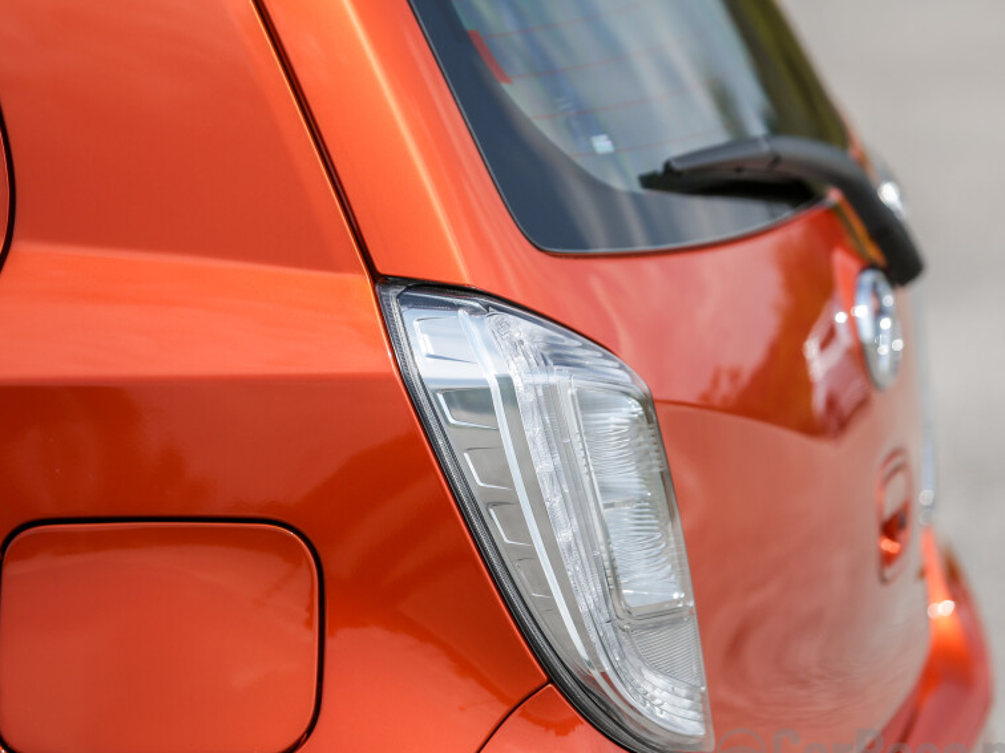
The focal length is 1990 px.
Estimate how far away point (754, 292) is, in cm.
145.6
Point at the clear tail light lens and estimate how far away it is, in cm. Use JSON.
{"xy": [565, 509], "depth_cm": 130.5}
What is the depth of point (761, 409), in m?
1.42
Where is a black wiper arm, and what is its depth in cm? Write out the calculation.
Location: (803, 170)
Edges: (670, 157), (920, 252)
Span in the image = sqrt((920 - 670)^2 + (252 - 157)^2) = 267 px
Real span: about 20.7 cm
Depth = focal length * real span / span in the image = 1990 * 20.7 / 267 = 154.3 cm
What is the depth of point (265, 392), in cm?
127.6
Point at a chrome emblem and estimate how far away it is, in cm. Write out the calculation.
Location: (878, 326)
Edges: (870, 268), (886, 387)
Span in the image = sqrt((886 - 870)^2 + (387 - 268)^2) = 120 px
Real span: about 9.5 cm
Depth = focal length * real span / span in the image = 1990 * 9.5 / 120 = 157.5 cm
